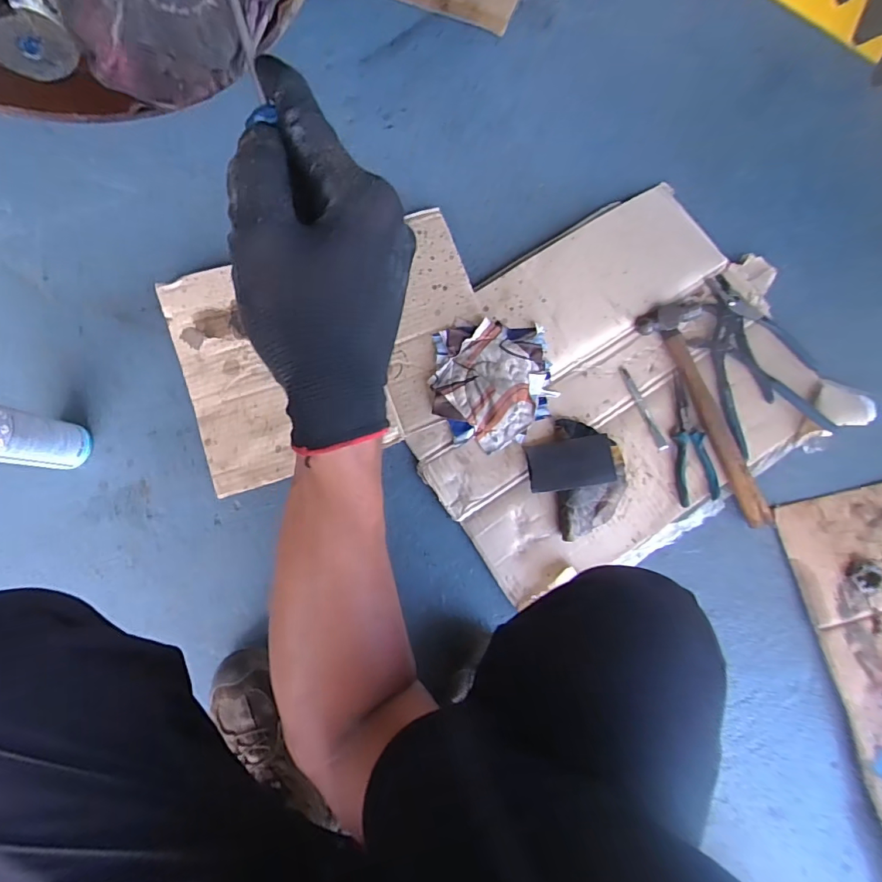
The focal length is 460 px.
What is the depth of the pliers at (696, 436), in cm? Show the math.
Edges: (680, 376), (711, 499)
True size across the line of sight ≈ 19.0 cm
Apparent size = √((711 − 680)² + (499 − 376)²) = 127 px
Depth = focal length × true size ÷ apparent size = 460 × 19.0 ÷ 127 = 68.8 cm
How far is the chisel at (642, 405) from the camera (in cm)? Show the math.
Edges: (619, 368), (665, 450)
True size across the line of sight ≈ 14.2 cm
Apparent size = √((665 − 619)² + (450 − 368)²) = 94 px
Depth = focal length × true size ÷ apparent size = 460 × 14.2 ÷ 94 = 69.5 cm
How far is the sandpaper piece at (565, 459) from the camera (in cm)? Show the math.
Edges: (528, 470), (613, 456)
True size across the line of sight ≈ 12.1 cm
Apparent size = √((613 − 528)² + (470 − 456)²) = 86 px
Depth = focal length × true size ÷ apparent size = 460 × 12.1 ÷ 86 = 64.7 cm
